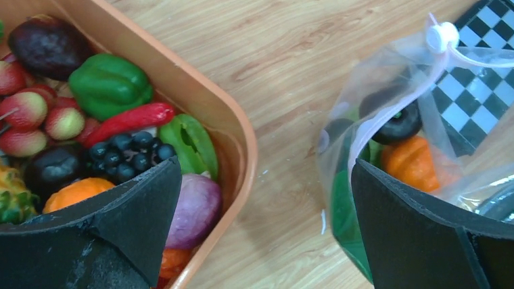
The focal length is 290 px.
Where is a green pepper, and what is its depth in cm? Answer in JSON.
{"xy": [109, 83], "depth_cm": 31.9}
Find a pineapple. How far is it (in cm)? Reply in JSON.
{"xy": [5, 199], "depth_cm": 23.4}
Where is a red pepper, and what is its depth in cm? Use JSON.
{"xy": [153, 114], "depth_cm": 30.6}
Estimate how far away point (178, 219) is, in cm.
26.4
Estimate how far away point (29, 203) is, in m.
0.25
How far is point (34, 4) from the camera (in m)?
0.35
